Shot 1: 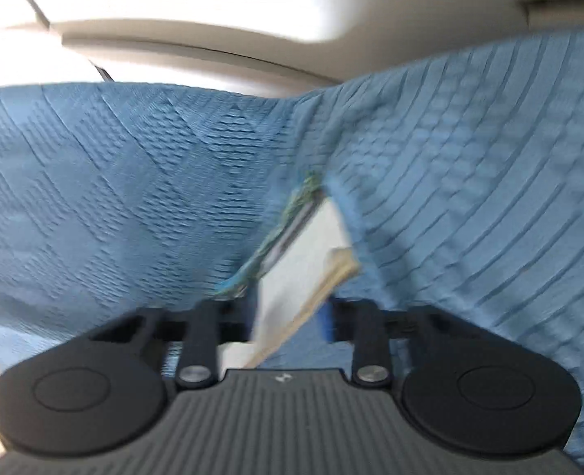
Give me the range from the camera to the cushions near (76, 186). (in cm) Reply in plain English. Approximately 29.3 cm.
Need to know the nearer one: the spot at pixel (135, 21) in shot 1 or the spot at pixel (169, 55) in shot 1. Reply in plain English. the spot at pixel (135, 21) in shot 1
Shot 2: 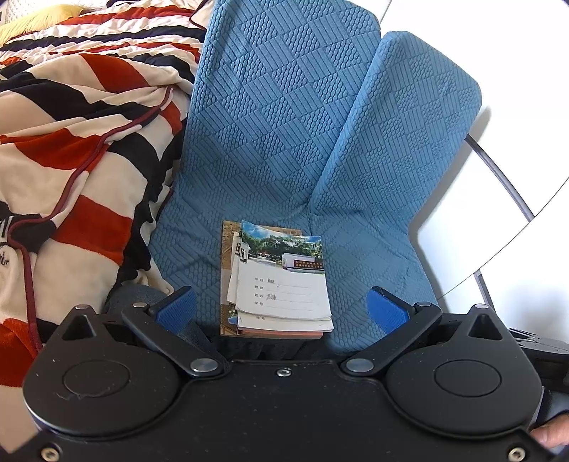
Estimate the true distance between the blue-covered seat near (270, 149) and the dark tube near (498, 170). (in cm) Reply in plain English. Roughly 65.6 cm in a straight line.
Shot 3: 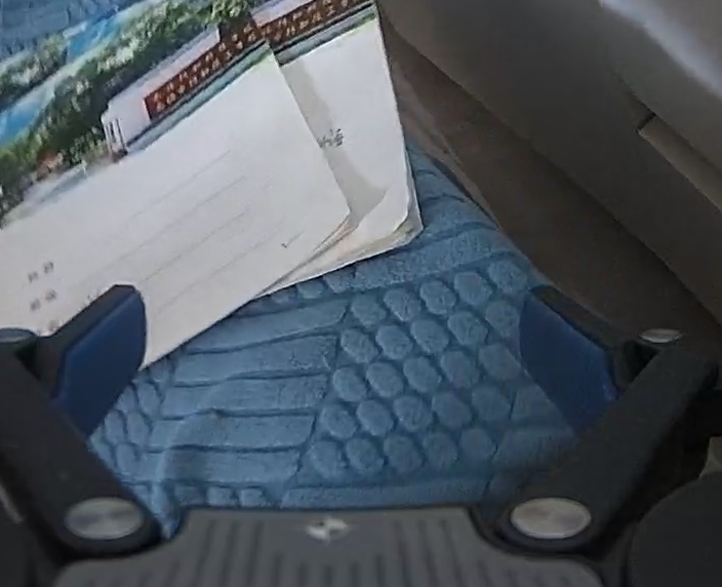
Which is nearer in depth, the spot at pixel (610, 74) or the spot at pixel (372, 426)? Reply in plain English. Pretty sure it's the spot at pixel (372, 426).
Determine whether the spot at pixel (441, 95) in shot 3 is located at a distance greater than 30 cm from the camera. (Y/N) Y
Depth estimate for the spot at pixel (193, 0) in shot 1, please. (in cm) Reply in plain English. Close to 22.0 cm.
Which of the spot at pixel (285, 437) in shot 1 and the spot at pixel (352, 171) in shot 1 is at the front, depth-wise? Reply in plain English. Looks like the spot at pixel (285, 437) in shot 1.
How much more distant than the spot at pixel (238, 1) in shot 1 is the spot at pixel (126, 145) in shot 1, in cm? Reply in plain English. The spot at pixel (126, 145) in shot 1 is 7.7 cm farther back.
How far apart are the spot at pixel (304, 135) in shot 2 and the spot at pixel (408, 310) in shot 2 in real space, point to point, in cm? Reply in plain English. About 56.2 cm apart.
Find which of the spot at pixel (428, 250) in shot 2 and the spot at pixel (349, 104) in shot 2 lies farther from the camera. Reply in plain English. The spot at pixel (428, 250) in shot 2, by depth.
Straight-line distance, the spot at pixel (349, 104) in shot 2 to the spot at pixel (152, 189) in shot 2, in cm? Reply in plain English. approx 46.8 cm
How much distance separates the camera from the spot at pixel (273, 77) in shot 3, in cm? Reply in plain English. Around 29.6 cm.
